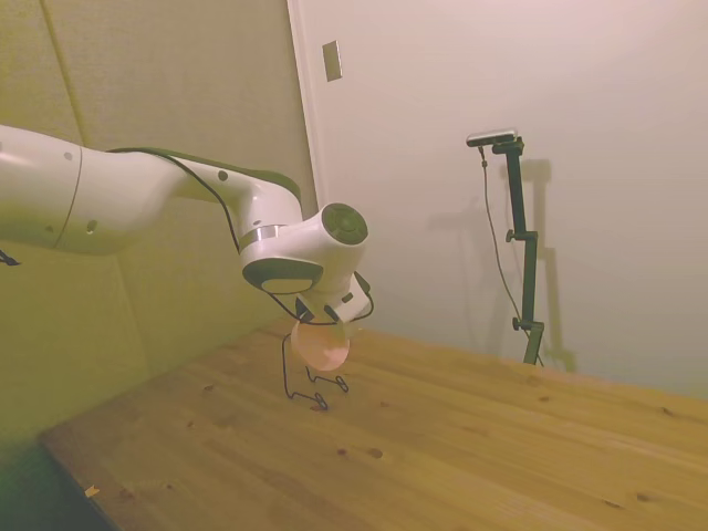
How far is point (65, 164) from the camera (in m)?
0.401
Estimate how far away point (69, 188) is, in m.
0.399
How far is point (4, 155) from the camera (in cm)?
37.1
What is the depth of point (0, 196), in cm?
37.0
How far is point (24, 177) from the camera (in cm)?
37.8
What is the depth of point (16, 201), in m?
0.378
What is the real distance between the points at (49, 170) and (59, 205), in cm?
3.1
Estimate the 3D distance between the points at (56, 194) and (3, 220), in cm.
4.7
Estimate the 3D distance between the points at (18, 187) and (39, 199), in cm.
1.7
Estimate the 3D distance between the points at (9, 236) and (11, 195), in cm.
4.6
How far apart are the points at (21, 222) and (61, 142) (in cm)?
8.6
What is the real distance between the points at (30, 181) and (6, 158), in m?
0.025
